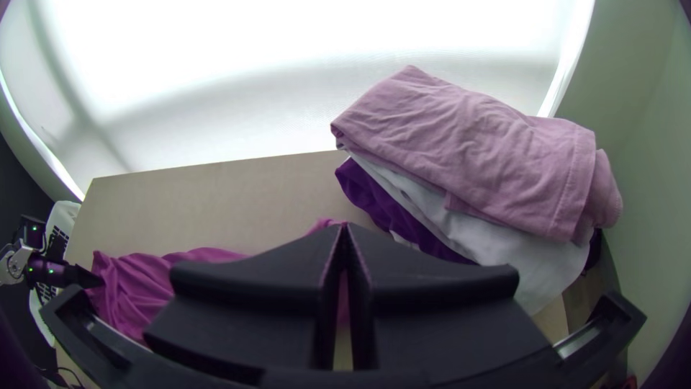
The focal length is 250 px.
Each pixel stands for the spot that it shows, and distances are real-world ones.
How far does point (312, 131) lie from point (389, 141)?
1.037 feet

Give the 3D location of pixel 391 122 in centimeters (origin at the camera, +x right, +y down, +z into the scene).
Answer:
(4.9, -4.7, 26.5)

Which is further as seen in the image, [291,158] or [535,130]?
[291,158]

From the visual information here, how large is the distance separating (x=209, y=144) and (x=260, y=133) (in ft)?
0.494

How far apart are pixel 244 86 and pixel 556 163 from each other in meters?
0.520

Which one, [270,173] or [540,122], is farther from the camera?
[270,173]

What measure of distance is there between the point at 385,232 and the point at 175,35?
0.523 metres

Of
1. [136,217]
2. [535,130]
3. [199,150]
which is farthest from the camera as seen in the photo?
[199,150]

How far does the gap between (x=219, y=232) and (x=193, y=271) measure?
40.7cm

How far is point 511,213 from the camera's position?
0.564 feet

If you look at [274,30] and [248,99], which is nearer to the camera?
[274,30]

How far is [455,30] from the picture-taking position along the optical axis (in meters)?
0.397

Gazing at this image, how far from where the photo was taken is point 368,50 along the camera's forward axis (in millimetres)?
430

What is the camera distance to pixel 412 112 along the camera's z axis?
259mm

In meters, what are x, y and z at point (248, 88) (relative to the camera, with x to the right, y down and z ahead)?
(-0.202, -0.159, 0.466)

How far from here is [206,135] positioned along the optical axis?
540 mm

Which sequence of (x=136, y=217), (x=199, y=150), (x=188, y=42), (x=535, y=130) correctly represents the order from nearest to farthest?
(x=535, y=130) < (x=188, y=42) < (x=136, y=217) < (x=199, y=150)

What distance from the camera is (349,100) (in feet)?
1.681

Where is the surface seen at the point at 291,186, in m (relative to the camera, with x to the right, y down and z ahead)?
(-0.098, 0.039, 0.433)

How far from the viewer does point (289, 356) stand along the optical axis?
28mm

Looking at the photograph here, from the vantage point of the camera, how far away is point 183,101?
46.1cm

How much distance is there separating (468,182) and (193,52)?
50.6 cm

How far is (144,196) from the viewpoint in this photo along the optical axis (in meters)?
0.444
